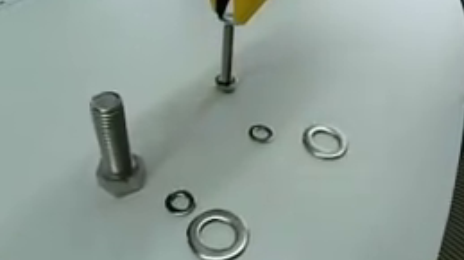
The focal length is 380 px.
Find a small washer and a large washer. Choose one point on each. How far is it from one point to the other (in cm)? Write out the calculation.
Small washer: at (180, 201), depth ≈ 23.9 cm
Large washer: at (217, 235), depth ≈ 21.9 cm
Gap in the image plane ≈ 2.9 cm
Depth gap = 23.9 − 21.9 = 2.0 cm
Straight-line distance = √(gap in the image plane² + depth gap²) = √(2.9² + 2.0²) = 3.5 cm
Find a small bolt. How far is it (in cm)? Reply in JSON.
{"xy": [228, 58], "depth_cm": 31.2}
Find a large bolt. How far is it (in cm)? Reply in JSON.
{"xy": [115, 147], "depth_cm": 22.5}
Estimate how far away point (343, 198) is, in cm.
24.2
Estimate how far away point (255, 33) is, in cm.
41.4
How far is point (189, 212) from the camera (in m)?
0.23
